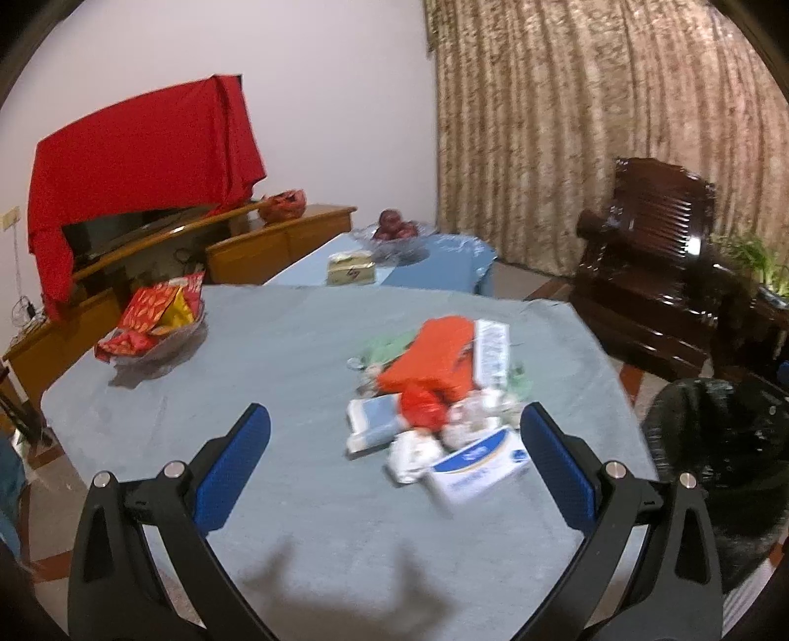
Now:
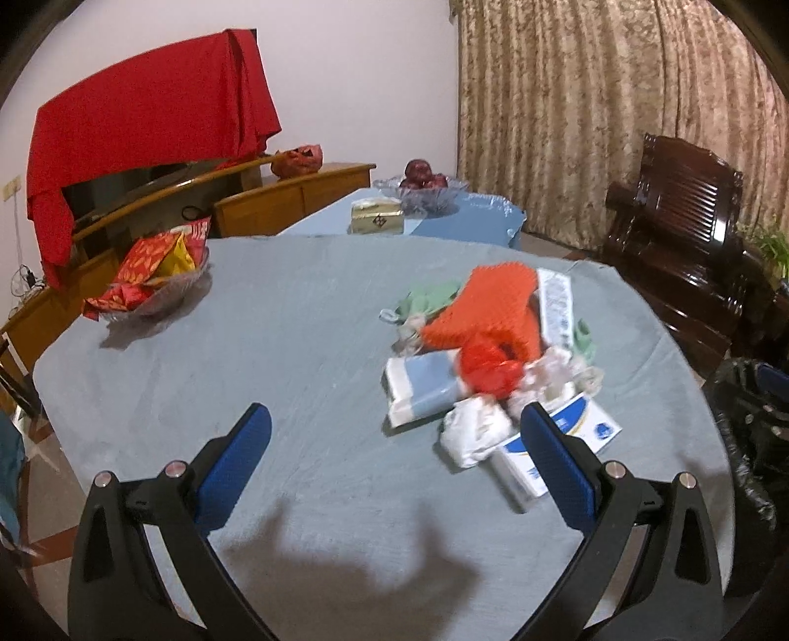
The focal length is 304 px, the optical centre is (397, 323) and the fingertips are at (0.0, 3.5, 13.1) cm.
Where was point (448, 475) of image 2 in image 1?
[393, 489]
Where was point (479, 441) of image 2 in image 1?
[413, 463]
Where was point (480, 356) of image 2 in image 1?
[412, 399]
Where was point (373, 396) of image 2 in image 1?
[338, 429]
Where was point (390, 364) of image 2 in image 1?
[352, 404]
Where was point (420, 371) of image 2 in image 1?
[374, 410]
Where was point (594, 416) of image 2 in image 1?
[513, 444]
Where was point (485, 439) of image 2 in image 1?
[419, 461]
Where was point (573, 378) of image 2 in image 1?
[500, 413]
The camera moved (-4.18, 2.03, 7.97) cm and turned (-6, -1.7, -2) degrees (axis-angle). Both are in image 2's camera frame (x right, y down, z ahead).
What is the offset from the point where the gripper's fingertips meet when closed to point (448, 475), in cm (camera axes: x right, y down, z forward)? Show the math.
In image 1: (393, 489)
Lens distortion: too large to triangulate
Estimated depth ≈ 21.7 cm
Right of the camera ≈ 4.1 cm
Down from the camera ≈ 12.0 cm
From the fingertips = (right, down, depth) - fingertips = (4.1, 12.0, 21.7) - (0.0, 3.5, 13.1) = (4.1, 8.5, 8.6) cm
Between the fingers? no
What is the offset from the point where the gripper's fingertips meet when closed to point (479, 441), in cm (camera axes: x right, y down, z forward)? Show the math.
In image 1: (413, 463)
Lens distortion: too large to triangulate
Estimated depth ≈ 21.1 cm
Right of the camera ≈ 6.2 cm
Down from the camera ≈ 8.8 cm
From the fingertips = (right, down, depth) - fingertips = (6.2, 8.8, 21.1) - (0.0, 3.5, 13.1) = (6.2, 5.3, 8.0) cm
Between the fingers? no
